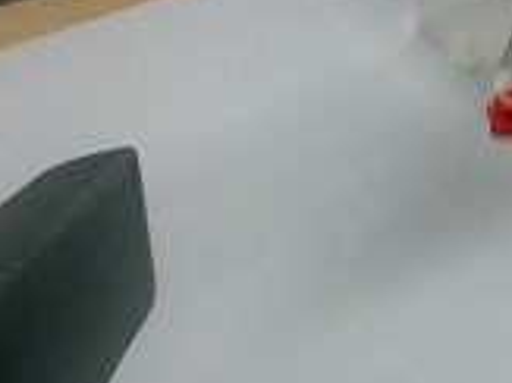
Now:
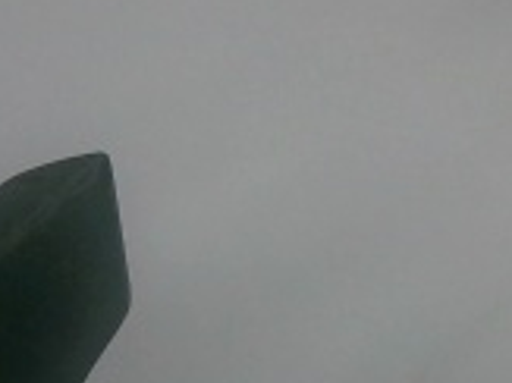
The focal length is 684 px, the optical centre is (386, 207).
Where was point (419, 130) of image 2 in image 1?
[392, 279]
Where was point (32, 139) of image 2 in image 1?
hidden
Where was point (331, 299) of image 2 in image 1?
out of view
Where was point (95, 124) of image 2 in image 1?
hidden
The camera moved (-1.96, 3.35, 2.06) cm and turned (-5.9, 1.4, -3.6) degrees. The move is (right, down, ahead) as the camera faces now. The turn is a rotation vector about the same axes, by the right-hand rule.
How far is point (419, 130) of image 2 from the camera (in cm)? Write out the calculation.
In image 1: (392, 279)
Lens distortion: small
Without the rotation = (392, 279) rotated by (5.9, -1.4, 3.6) degrees = (373, 208)
Parallax in y = 208 - 130 = 78 px
Pixels from centre = 208 - 207 = 1 px
Depth = (focal length * move down - pixels from centre * move ahead) / parallax = (684 * 3.35 - 1 * 2.06) / 78 = (2291.4 - 2.06) / 78 = 2289.34 / 78 = 29.4 cm
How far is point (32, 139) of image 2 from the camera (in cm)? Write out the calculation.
In image 1: hidden, so can't triangulate
Depth: about 24.7 cm
